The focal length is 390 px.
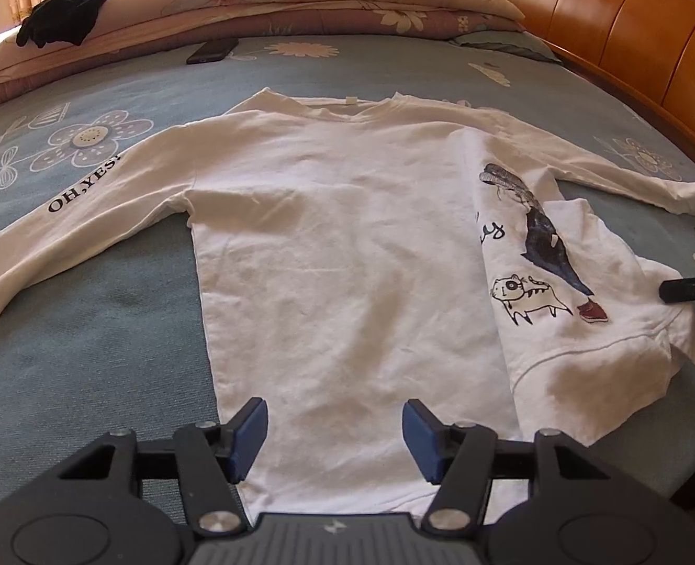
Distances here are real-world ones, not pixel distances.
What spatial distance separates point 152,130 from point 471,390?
0.45 metres

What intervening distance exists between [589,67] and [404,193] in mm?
1105

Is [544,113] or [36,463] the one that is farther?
[544,113]

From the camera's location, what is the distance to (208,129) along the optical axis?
35.6cm

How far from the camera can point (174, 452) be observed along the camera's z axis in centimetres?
8.4

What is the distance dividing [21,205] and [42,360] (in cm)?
23.3

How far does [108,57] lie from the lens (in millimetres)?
679

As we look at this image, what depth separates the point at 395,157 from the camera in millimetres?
394

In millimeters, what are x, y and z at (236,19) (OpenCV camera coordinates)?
(-256, -639, 756)

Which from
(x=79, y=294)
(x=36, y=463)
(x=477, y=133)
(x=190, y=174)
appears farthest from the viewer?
(x=477, y=133)

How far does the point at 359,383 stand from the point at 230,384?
7.3 centimetres

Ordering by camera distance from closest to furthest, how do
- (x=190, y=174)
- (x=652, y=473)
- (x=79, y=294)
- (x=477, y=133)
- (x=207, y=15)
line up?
(x=652, y=473) < (x=79, y=294) < (x=190, y=174) < (x=477, y=133) < (x=207, y=15)

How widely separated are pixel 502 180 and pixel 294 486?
0.953 ft

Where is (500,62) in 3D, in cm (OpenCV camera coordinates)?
(40.0, -58.2, 84.6)

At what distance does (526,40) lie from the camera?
1.00 metres

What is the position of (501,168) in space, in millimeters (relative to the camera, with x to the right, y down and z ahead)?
(144, -108, 335)

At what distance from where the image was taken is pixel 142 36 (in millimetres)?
686

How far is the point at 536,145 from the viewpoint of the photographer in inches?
18.34

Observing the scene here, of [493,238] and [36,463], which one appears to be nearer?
[36,463]

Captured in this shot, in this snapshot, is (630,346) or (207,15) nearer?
(630,346)

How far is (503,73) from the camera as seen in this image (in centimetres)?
75.9

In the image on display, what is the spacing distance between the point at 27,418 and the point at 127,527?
0.21 meters

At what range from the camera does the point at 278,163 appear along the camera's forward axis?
357 mm
